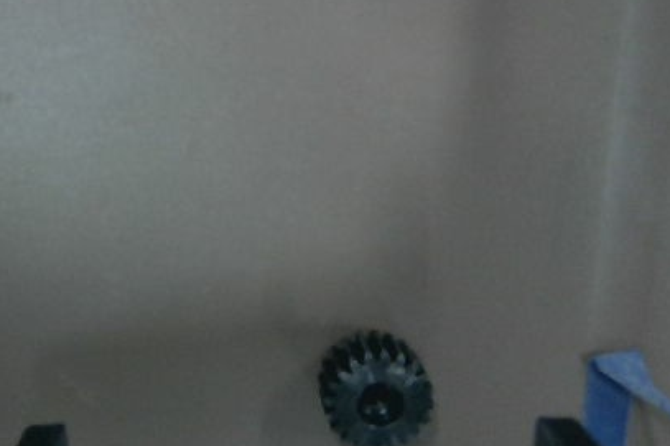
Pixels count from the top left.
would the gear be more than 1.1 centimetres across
yes

